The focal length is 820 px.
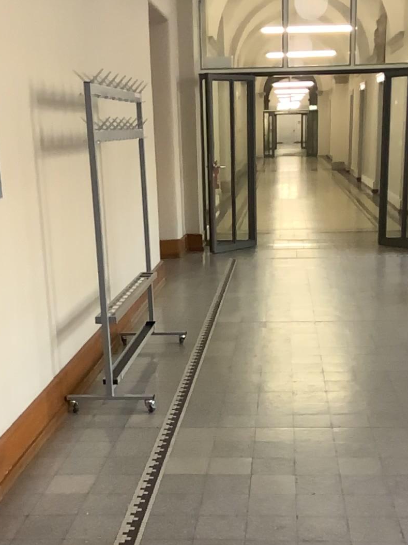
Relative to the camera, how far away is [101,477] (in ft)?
12.0

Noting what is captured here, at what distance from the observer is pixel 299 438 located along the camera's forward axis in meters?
4.02

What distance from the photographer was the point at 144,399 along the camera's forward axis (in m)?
4.63

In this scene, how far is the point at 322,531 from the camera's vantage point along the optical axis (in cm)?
309

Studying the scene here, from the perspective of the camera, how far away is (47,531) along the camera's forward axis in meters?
3.16

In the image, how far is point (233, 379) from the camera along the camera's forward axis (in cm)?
489

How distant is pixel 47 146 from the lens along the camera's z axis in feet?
15.5

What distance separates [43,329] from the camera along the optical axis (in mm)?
4448

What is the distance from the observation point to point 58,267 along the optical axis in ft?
15.9
